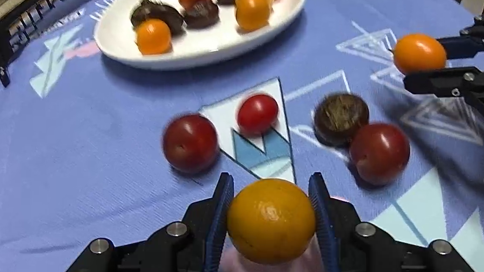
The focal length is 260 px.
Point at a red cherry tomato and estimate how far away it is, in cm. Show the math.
Position in the image: (258, 114)
Edge pixels: (237, 114), (278, 114)
Apparent size = 278 - 237 = 41 px
Real size ~ 2.9 cm
Depth = focal length * real size / apparent size = 260 * 2.9 / 41 = 18.4 cm
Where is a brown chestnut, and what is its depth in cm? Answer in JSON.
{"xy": [340, 118], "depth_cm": 17.4}
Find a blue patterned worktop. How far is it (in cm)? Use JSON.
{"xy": [62, 177], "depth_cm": 16.8}
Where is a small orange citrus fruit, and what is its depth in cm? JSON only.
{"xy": [272, 221], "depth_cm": 8.9}
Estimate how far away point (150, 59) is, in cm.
19.7
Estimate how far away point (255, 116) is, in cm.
17.9
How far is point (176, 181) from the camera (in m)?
0.170
